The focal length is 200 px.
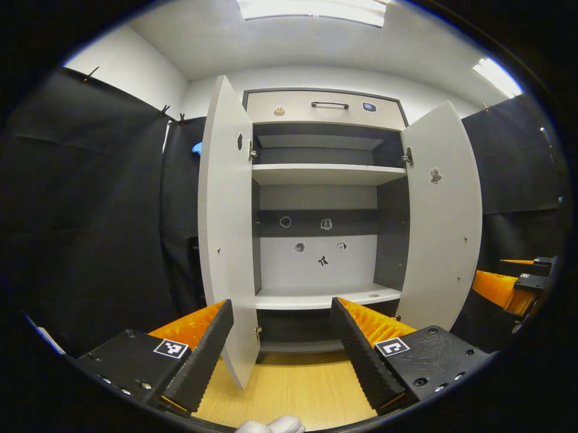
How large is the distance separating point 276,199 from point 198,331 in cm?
66.1

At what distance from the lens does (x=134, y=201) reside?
0.70 m

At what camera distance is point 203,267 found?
229 mm

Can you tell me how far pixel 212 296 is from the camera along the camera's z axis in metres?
0.23

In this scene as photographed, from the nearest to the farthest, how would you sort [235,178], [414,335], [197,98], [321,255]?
[414,335], [235,178], [321,255], [197,98]

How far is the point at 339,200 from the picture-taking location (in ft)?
2.43

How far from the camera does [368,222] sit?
741 millimetres

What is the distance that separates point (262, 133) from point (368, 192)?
1.615 ft

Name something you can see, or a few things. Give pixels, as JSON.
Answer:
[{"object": "light wooden floor", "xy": [299, 391]}]

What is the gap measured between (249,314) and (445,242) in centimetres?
49.8

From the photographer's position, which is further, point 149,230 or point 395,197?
point 149,230

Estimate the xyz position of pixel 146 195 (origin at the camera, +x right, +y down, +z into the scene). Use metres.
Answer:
(-0.717, -0.126, 0.770)

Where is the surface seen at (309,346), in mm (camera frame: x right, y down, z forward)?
(71, 480, 490)

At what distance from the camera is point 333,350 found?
0.48 metres

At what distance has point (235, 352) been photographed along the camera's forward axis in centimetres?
26.9

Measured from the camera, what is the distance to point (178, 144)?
902 millimetres

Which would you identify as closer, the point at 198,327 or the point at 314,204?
the point at 198,327

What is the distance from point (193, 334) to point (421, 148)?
57.7 cm
